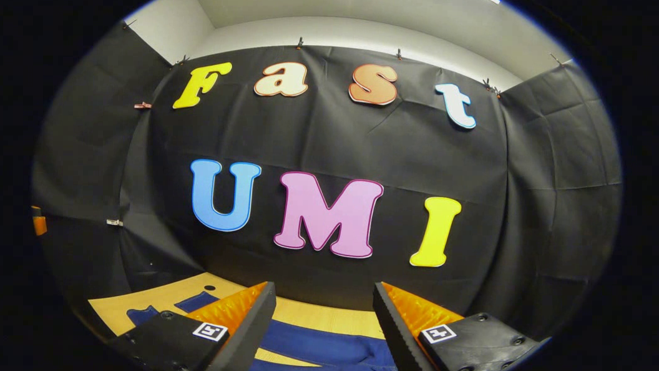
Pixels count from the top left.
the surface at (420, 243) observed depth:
638 mm
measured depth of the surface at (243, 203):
686 mm
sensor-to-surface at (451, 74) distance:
648 mm
